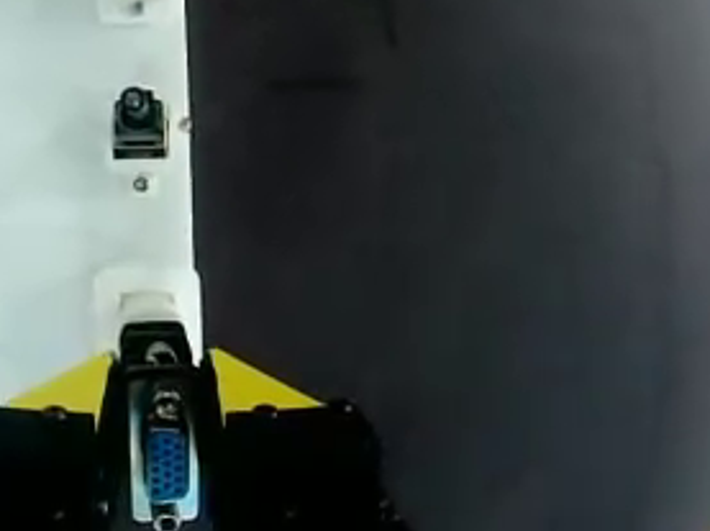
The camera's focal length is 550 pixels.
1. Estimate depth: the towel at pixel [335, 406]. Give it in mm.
I can't find the towel in this picture.
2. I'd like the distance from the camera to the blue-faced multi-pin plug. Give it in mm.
96 mm.
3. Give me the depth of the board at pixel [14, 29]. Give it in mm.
144 mm.
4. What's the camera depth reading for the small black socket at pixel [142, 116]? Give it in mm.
144 mm.
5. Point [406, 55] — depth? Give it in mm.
209 mm.
